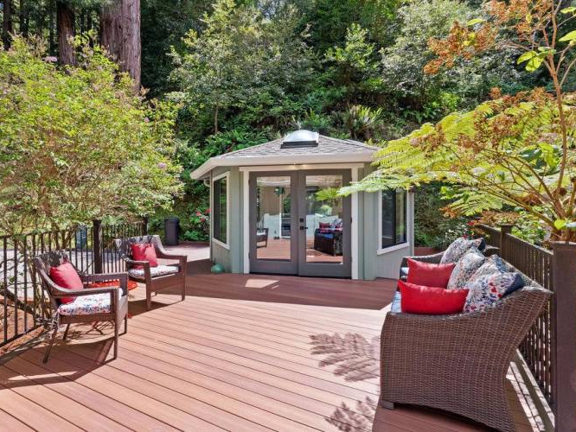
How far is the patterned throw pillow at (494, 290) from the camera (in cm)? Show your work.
Edge pixels: (463, 309), (521, 275)
Actual size: about 40.8 cm
Size in the image = sqrt((521 - 463)^2 + (309 - 275)^2) = 67 px
Focal length: about 360 px
Depth = focal length * actual size / size in the image = 360 * 40.8 / 67 = 219.2 cm
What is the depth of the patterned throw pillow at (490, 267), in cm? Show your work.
Edge pixels: (474, 275), (510, 268)
Actual size: about 25.4 cm
Size in the image = sqrt((510 - 474)^2 + (275 - 268)^2) = 37 px
Depth = focal length * actual size / size in the image = 360 * 25.4 / 37 = 247.1 cm
